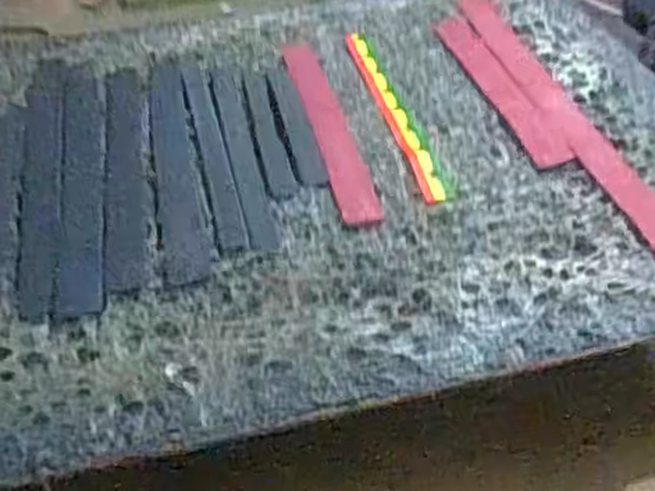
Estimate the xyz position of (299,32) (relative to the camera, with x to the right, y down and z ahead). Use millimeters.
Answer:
(-24, -189, 749)

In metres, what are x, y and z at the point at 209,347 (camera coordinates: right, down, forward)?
(-0.063, 0.054, 0.444)

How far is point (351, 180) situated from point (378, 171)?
0.02 metres

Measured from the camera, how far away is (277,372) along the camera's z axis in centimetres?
42.7

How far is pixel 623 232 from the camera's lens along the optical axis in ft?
1.54

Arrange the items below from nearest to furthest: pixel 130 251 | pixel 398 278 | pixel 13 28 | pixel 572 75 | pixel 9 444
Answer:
pixel 9 444
pixel 398 278
pixel 130 251
pixel 572 75
pixel 13 28

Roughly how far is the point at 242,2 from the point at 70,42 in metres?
0.42

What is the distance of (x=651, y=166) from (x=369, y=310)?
21.8 cm

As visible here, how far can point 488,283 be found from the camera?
0.45 meters

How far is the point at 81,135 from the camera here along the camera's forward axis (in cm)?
63.6

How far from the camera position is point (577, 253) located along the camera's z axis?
0.46 metres

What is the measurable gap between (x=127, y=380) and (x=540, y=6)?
507 mm

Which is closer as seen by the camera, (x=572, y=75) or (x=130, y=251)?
(x=130, y=251)

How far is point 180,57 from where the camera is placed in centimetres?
72.6

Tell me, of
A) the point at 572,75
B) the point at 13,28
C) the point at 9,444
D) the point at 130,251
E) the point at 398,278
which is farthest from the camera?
the point at 13,28

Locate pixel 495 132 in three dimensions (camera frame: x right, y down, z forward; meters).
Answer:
(0.118, -0.079, 0.578)

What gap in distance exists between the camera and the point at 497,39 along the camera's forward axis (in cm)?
68.8

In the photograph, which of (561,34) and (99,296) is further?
(561,34)

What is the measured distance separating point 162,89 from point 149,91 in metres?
0.01

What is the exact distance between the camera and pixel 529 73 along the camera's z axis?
63.6cm

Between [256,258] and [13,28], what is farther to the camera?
[13,28]

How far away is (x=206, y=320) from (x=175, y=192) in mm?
132

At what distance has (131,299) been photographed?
1.579ft
